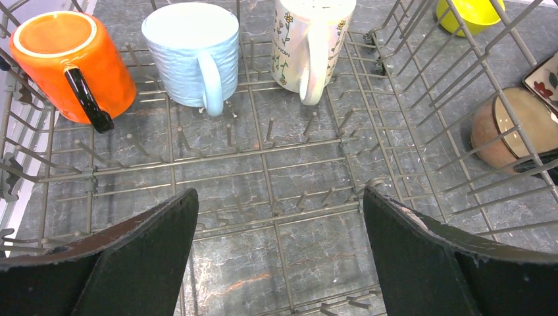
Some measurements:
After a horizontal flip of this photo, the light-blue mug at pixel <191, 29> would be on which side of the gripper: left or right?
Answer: right
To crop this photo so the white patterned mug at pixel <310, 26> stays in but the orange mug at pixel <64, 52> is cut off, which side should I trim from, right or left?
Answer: left
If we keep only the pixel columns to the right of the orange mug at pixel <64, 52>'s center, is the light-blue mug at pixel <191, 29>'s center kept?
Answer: yes
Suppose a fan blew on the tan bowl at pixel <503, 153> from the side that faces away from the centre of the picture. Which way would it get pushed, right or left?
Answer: left
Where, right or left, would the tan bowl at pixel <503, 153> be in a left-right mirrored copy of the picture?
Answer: left
